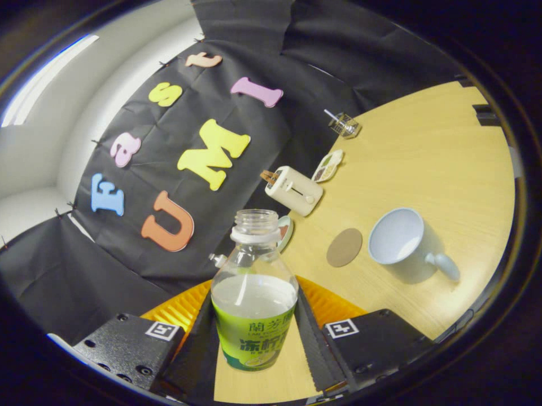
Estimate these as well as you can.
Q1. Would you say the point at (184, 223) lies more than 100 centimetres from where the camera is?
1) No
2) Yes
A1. 1

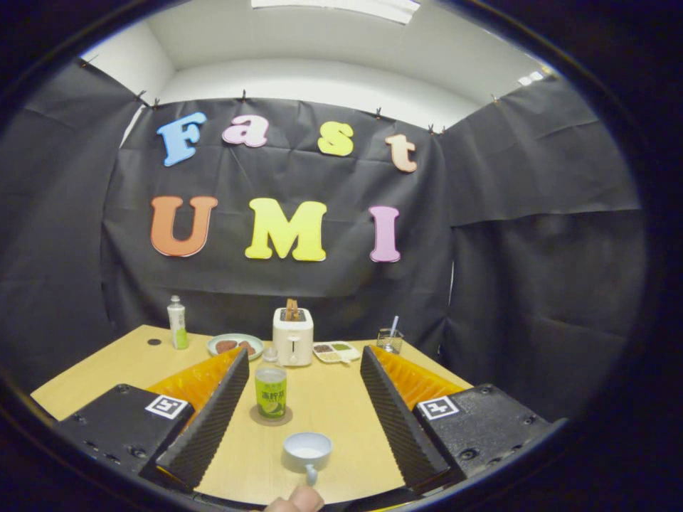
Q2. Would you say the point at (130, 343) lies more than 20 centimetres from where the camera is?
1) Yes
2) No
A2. 1

